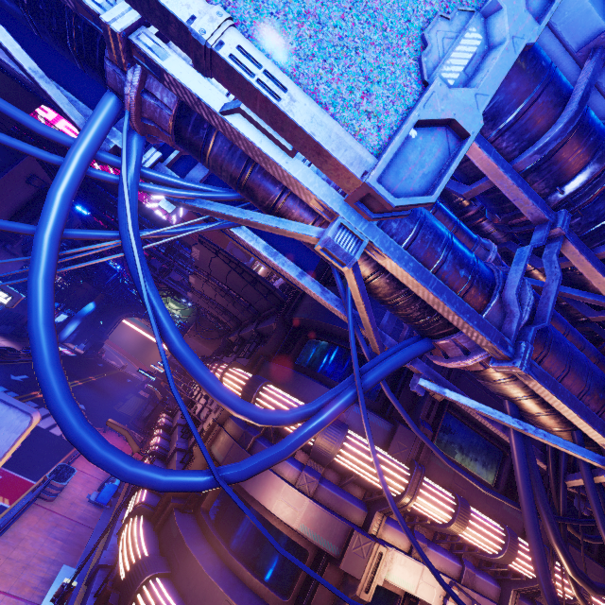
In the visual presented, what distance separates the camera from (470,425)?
30.1 ft

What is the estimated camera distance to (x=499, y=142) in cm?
414

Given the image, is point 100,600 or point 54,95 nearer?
point 54,95

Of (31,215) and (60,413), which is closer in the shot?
(60,413)

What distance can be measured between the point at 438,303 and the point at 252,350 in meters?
12.7

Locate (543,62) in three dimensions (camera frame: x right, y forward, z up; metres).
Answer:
(3.05, 3.83, 3.04)

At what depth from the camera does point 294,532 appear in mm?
7000

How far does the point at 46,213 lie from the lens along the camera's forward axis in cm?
287

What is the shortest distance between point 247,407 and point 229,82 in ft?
10.0

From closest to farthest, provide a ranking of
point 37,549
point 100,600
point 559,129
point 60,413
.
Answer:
point 60,413 < point 559,129 < point 100,600 < point 37,549

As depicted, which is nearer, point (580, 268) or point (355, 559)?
point (580, 268)

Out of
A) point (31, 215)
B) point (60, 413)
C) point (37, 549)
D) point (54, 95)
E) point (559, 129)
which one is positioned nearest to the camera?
point (60, 413)

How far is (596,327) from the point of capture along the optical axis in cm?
686

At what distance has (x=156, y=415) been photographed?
35.4m

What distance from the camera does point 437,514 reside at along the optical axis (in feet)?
23.3

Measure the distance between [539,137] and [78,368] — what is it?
54.3 meters

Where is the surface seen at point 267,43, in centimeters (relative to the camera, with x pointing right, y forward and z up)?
(-25, 210, 180)

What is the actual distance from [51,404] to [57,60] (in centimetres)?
484

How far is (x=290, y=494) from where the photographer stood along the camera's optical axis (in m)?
6.87

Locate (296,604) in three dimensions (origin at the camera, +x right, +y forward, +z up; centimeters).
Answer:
(-13, 648, -647)

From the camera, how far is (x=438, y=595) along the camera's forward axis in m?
7.33

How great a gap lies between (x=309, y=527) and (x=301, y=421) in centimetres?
450

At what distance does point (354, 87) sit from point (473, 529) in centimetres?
952
